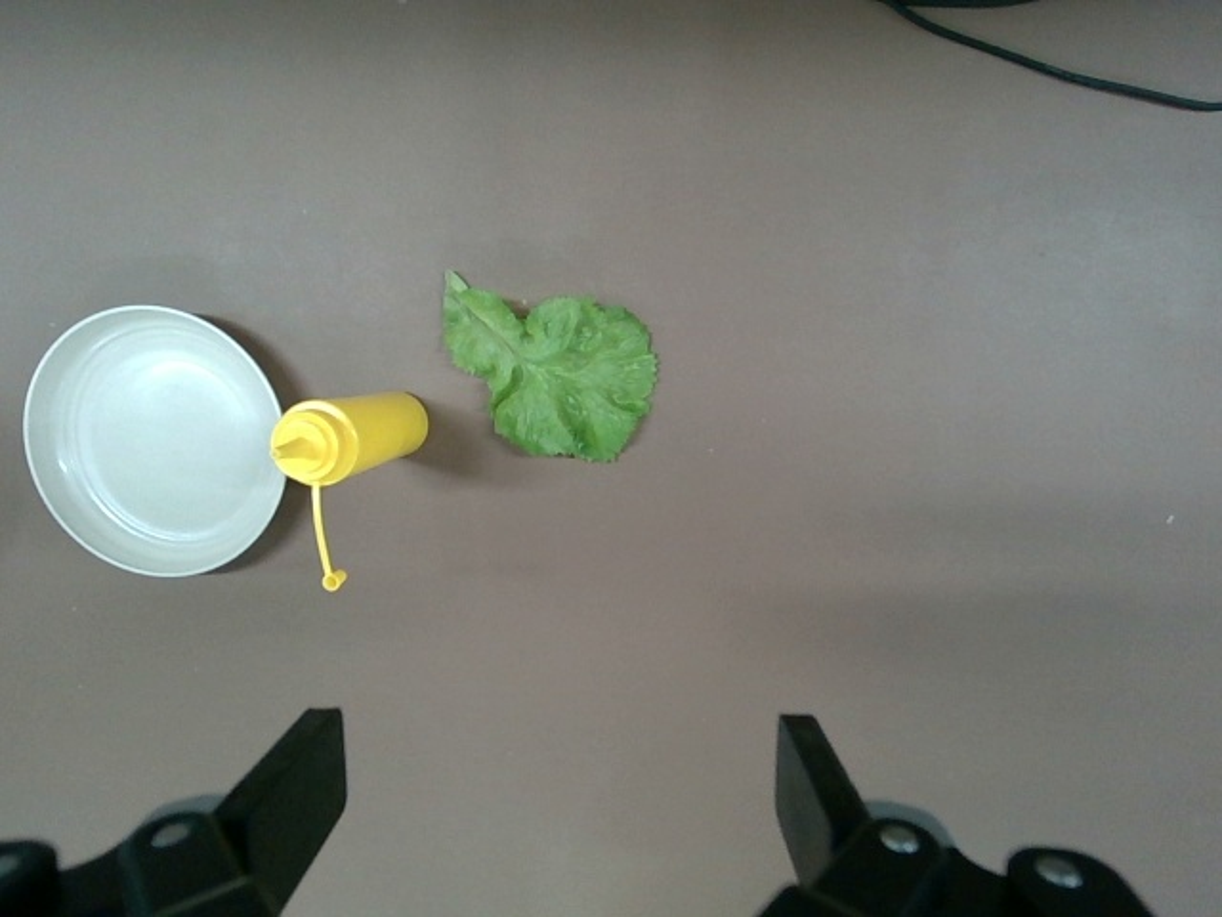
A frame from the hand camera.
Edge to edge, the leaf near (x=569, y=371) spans 143 mm.
